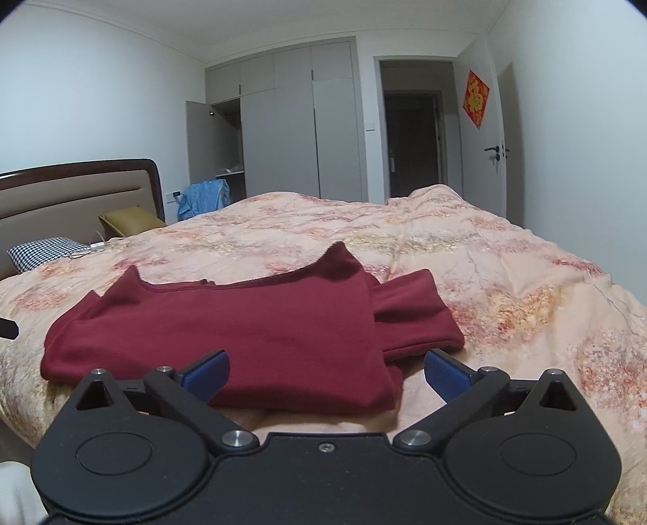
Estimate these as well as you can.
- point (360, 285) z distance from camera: 34.8 cm
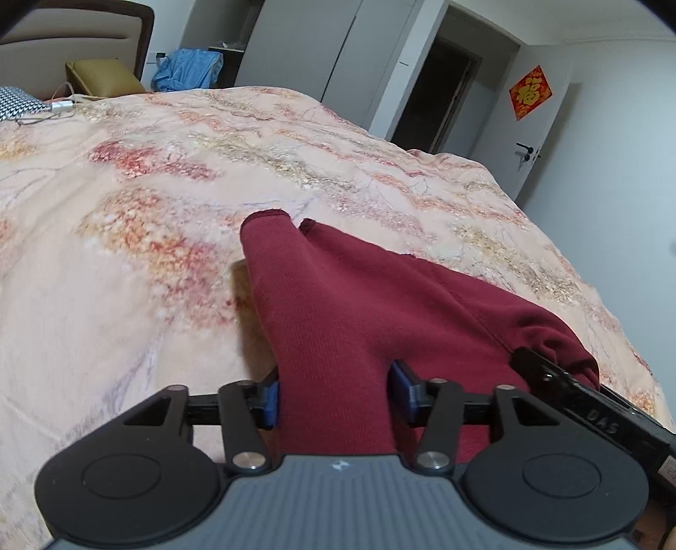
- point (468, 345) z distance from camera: 18.7 cm
